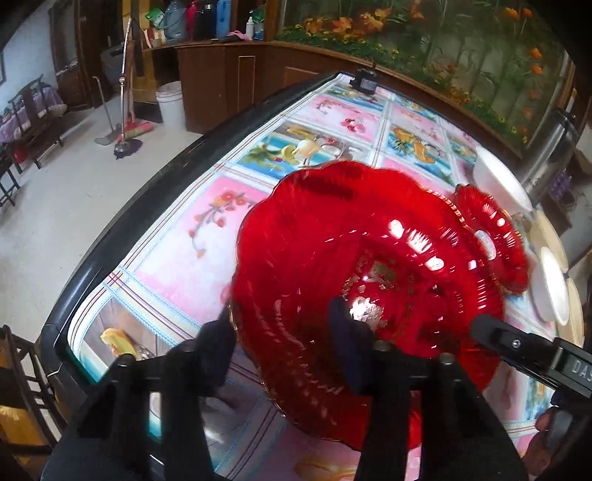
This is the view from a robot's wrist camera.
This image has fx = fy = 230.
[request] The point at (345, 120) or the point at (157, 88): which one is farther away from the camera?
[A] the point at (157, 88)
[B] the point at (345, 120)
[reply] [A] the point at (157, 88)
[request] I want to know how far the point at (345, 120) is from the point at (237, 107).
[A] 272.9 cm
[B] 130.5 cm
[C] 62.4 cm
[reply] [B] 130.5 cm
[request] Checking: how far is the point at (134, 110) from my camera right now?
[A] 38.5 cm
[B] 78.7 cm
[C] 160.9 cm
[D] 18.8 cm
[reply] [C] 160.9 cm
